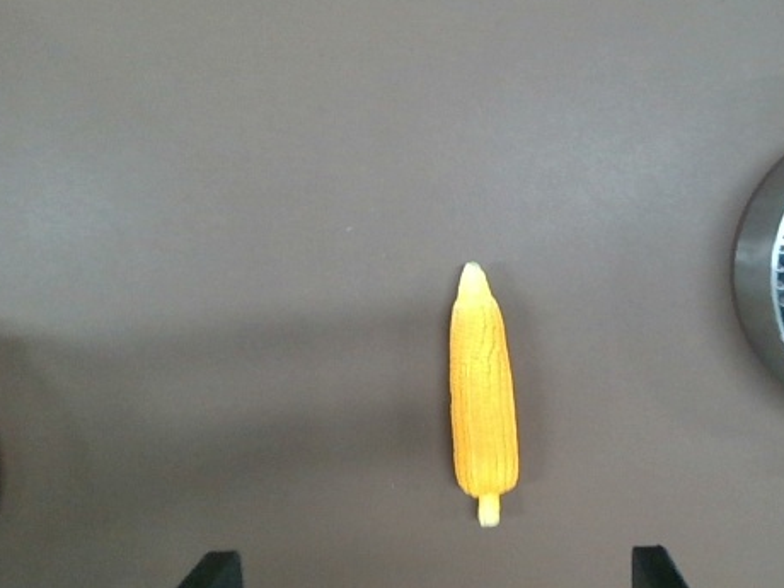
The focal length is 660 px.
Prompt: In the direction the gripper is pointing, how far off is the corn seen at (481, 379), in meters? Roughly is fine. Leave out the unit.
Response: 0.33

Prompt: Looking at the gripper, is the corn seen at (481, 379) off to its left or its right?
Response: right

